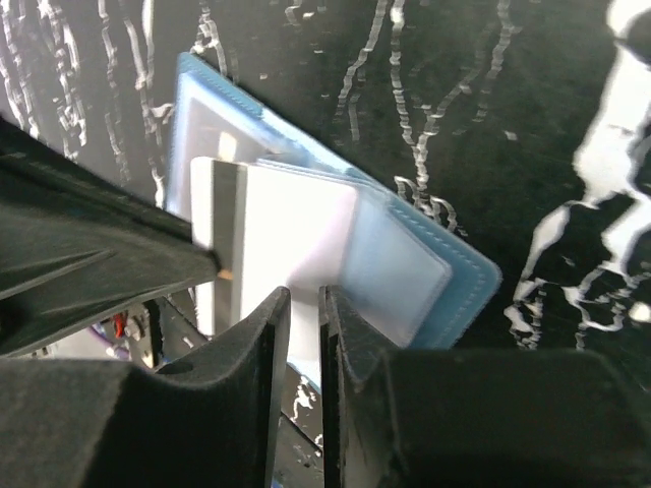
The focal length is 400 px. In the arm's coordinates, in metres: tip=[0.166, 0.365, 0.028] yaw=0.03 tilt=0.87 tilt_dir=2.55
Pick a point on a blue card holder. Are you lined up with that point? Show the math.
Blue card holder: at (281, 144)
Where the gripper would land if lowered straight down: (304, 292)
Error right in the image ~ -0.015 m
Error up in the image ~ 0.051 m
Image right, in the arm's axes = (cos(yaw), sin(yaw)) = (cos(0.03), sin(0.03)) = (1.000, 0.030)
Image up, in the arm's axes = (-sin(yaw), cos(yaw)) = (-0.030, 1.000)
Move = error right * image right + error up * image up = -0.015 * (1.000, 0.030) + 0.051 * (-0.030, 1.000) = (-0.017, 0.051) m
New position = tip + move = (0.166, 0.365) + (-0.017, 0.051) = (0.149, 0.416) m
Length of the move = sqrt((-0.017)**2 + 0.051**2) = 0.054 m
Lined up (within 0.02 m)? 0.054 >= 0.02, so no
